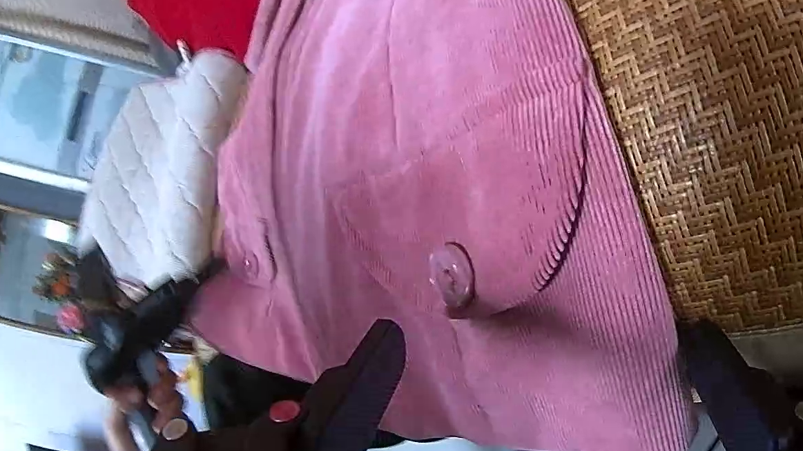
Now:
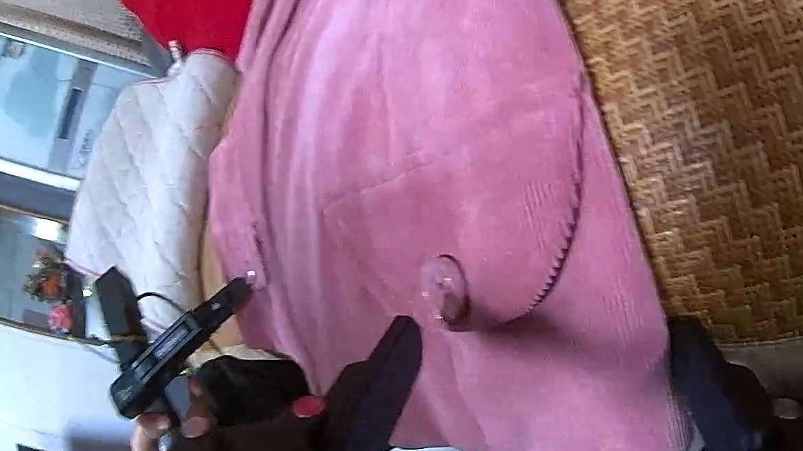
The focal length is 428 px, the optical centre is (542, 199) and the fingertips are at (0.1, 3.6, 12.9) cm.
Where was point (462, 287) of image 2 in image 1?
[469, 274]
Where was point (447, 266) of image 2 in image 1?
[453, 253]
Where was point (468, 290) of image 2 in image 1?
[474, 277]
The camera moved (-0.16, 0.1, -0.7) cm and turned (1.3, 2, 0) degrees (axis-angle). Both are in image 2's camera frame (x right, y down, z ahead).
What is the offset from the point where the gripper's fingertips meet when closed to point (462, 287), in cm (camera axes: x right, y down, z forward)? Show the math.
Same point in image 1: (469, 274)
Lens distortion: small
Corrected for the turn = (469, 274) rotated by (-1.3, -2, 0) degrees = (453, 285)
Disparity in x = 453 − 462 = -9 px, too small to triangulate
Depth ≈ 12.2 cm
Right of the camera = (x − centre x) × depth / focal length = (462 − 542) × 12.2 / 428 = -2.3 cm
Down from the camera = (y − centre y) × depth / focal length = (287 − 199) × 12.2 / 428 = 2.5 cm
From the fingertips = (right, down, depth) − fingertips = (-2.3, 2.5, 12.2) − (0.1, 3.6, 12.9) = (-2.4, -1.1, -0.7) cm
Between the fingers? maybe
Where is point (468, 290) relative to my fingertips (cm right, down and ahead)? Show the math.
Same point in image 1: (474, 277)
Lens distortion: small
Corrected for the turn = (474, 277) rotated by (-1.3, -2, 0) degrees = (458, 288)
Disparity in x = 458 − 468 = -10 px
Pixels from centre = 458 − 542 = -84 px
Depth = (focal length × move right − pixels from centre × move ahead) / disparity = (428 × (-0.16) − (-84) × (-0.7)) / (-10) = (-68.48 − 58.8) / (-10) = -127.28 / (-10) = 12.7 cm
Right of the camera = (x − centre x) × depth / focal length = (468 − 542) × 12.7 / 428 = -2.2 cm
Down from the camera = (y − centre y) × depth / focal length = (290 − 199) × 12.7 / 428 = 2.7 cm
From the fingertips = (right, down, depth) − fingertips = (-2.2, 2.7, 12.7) − (0.1, 3.6, 12.9) = (-2.3, -0.9, -0.2) cm
Between the fingers? maybe
